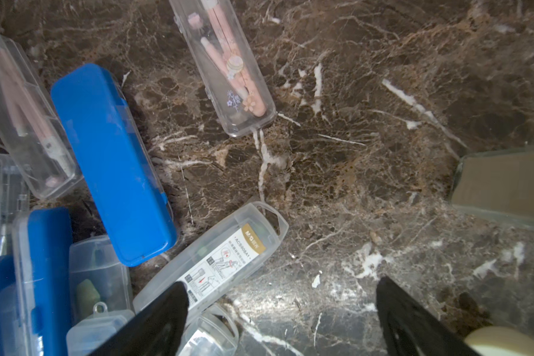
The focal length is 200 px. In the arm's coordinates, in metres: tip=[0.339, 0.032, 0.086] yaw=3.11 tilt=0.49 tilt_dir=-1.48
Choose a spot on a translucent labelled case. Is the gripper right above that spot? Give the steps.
Translucent labelled case: pixel (205, 19)
Spot straight below the gripper: (287, 243)
Gap right in the image ≈ -0.067 m
Gap up in the image ≈ 0.170 m
Image right, in the arm's axes = (cos(yaw), sin(yaw)) = (cos(3.11), sin(3.11)) = (-1.000, 0.032)
Image up, in the arm's axes = (-sin(yaw), cos(yaw)) = (-0.032, -1.000)
Move = gap right · image right + gap up · image up = -0.067 · (-1.000, 0.032) + 0.170 · (-0.032, -1.000) = (0.062, -0.172) m
New position = tip + move = (0.339, 0.032) + (0.062, -0.172) = (0.401, -0.140) m
Distance to move = √(0.062² + (-0.172)²) = 0.183 m
Lined up (within 0.02 m)? 0.183 ≥ 0.02, so no
